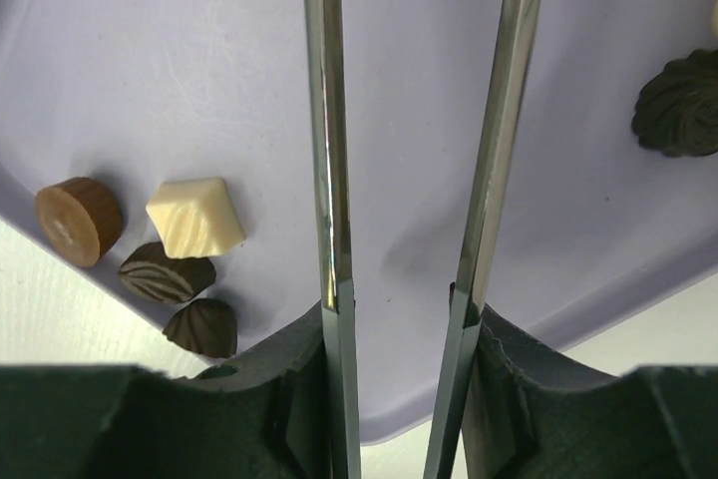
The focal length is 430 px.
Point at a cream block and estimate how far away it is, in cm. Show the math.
Position in the image: (188, 207)
Edges: (180, 181), (207, 255)
Span in pixels = sqrt((207 - 180)**2 + (255 - 181)**2) = 79 px
Physical span ~ 2.9 cm
Depth = focal length * physical span / span in pixels = 430 * 2.9 / 79 = 15.8 cm
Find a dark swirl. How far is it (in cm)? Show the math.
Position in the image: (694, 102)
Edges: (692, 54), (692, 156)
Span in pixels = 156 - 54 = 102 px
Physical span ~ 2.8 cm
Depth = focal length * physical span / span in pixels = 430 * 2.8 / 102 = 11.8 cm
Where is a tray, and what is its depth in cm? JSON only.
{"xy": [148, 90], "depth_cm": 14.6}
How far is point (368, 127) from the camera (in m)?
0.143
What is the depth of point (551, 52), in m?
0.124
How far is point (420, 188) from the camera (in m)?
0.151
